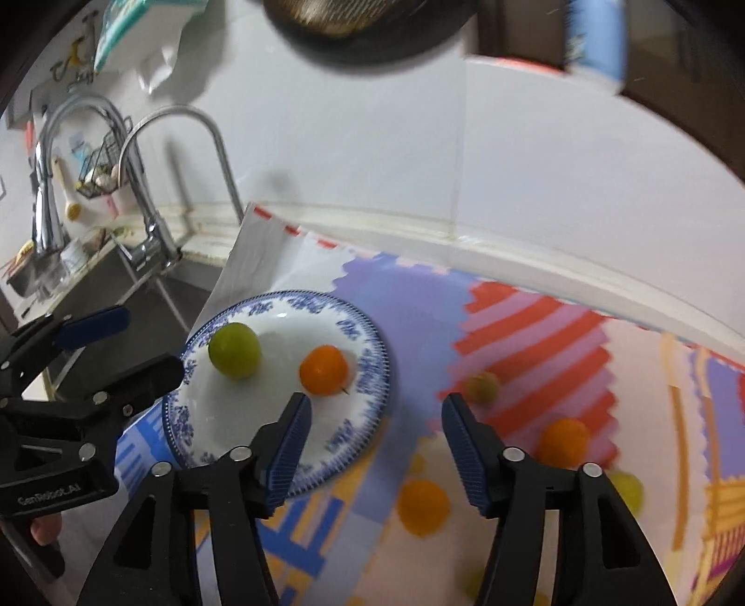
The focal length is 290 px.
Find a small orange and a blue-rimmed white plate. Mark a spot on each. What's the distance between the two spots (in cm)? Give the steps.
Small orange: pixel (324, 369), depth: about 21.2 cm
Blue-rimmed white plate: pixel (215, 413), depth: about 22.0 cm
Offset across the image: about 11.6 cm
Depth offset = 22.0 - 21.2 = 0.8 cm
Total distance = sqrt(offset across the image^2 + depth offset^2) = sqrt(11.6^2 + 0.8^2) = 11.6 cm
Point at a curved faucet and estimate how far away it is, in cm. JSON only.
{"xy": [236, 201], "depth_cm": 27.5}
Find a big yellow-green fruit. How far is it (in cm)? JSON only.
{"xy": [233, 348], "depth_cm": 22.0}
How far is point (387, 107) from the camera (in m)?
0.232
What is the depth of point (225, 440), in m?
0.202
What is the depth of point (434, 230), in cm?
31.7
